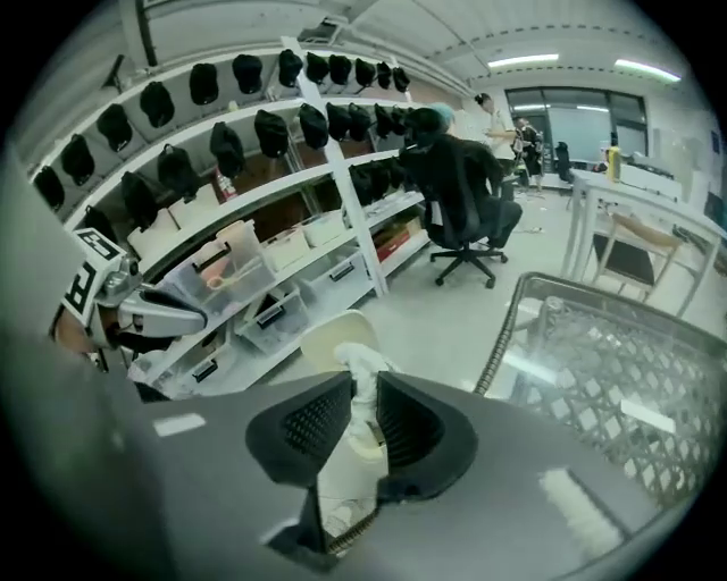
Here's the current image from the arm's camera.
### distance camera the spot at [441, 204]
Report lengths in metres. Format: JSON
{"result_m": 0.913}

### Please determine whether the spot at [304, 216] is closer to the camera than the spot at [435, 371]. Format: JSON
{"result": false}

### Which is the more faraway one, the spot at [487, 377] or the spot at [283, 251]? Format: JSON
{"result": "spot at [283, 251]"}

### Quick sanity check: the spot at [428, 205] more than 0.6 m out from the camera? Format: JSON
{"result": true}

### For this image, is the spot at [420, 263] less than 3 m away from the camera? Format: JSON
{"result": true}

